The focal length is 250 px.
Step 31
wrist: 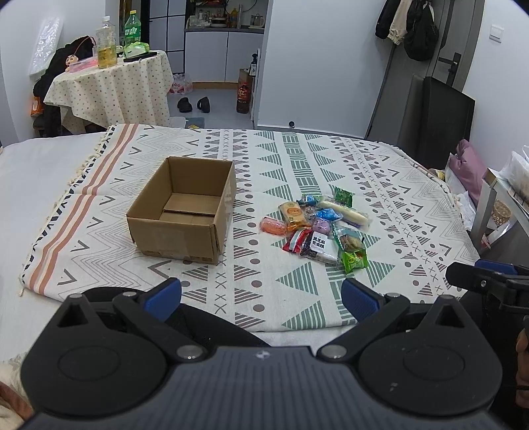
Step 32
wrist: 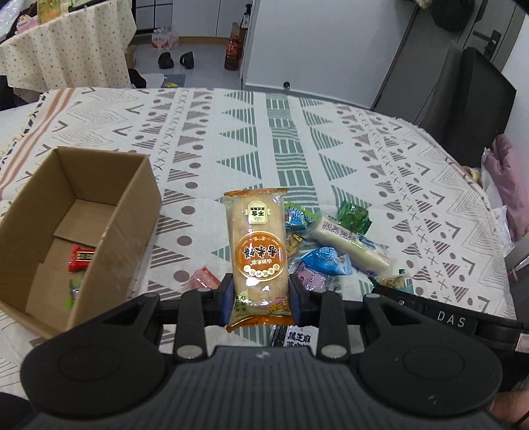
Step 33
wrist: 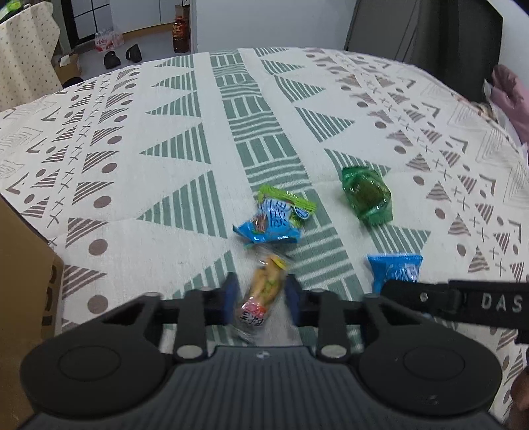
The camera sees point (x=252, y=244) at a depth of one hundred eighty-two millimetres.
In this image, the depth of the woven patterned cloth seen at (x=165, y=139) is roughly two hundred forty-four millimetres.
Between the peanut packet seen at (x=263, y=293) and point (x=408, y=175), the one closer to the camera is the peanut packet seen at (x=263, y=293).
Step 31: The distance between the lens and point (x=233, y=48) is two thousand two hundred ninety millimetres.
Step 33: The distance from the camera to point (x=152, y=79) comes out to three hundred twenty-five millimetres.
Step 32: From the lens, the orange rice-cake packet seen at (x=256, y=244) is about one hundred forty-nine millimetres away.
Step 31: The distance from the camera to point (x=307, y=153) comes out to seven hundred eighty-one millimetres.
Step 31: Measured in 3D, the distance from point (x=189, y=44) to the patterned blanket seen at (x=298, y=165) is two thousand five hundred thirty-three millimetres.
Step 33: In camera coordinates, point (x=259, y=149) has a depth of two hundred forty-four millimetres.
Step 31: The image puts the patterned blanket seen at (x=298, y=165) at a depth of seven hundred twenty-two millimetres.
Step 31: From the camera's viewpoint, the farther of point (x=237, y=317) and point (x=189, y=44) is point (x=189, y=44).
